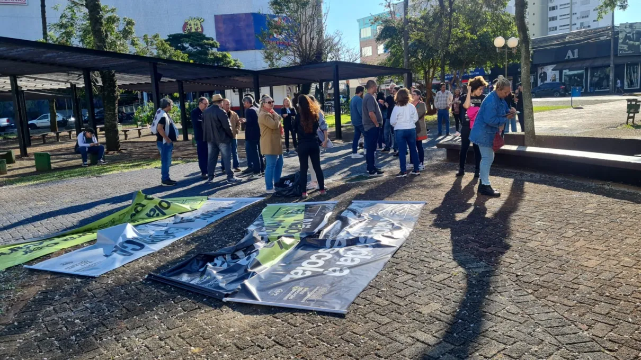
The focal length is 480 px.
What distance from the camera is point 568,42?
164 ft

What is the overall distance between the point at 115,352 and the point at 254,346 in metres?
0.99

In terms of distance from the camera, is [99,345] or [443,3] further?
[443,3]

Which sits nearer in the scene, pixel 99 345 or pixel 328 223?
pixel 99 345

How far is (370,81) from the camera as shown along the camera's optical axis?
967 cm

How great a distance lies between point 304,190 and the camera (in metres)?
8.02

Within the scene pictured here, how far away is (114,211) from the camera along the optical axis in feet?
26.1

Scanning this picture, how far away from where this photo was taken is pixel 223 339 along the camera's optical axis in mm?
3484

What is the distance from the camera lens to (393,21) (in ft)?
96.7

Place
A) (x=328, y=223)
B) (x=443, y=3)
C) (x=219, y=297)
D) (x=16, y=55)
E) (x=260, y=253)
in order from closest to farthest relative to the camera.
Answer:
(x=219, y=297) < (x=260, y=253) < (x=328, y=223) < (x=16, y=55) < (x=443, y=3)

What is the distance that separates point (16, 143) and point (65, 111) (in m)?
27.2

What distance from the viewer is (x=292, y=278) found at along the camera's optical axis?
4.45m

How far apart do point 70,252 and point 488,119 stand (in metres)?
5.92

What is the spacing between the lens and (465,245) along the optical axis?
5188 mm

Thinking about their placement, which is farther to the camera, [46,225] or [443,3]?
[443,3]

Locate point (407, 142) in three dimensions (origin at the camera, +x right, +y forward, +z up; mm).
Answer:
(1684, 9219, 722)

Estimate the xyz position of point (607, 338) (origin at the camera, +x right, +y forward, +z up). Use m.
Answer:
(1.92, 3.20, -1.06)

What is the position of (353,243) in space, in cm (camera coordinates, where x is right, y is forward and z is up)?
(37, 536, -71)

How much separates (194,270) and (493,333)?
115 inches

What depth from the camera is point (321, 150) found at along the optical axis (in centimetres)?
1539

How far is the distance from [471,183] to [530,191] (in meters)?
1.08

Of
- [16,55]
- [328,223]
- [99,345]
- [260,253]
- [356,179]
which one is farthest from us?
[16,55]

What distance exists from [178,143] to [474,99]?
1625 centimetres
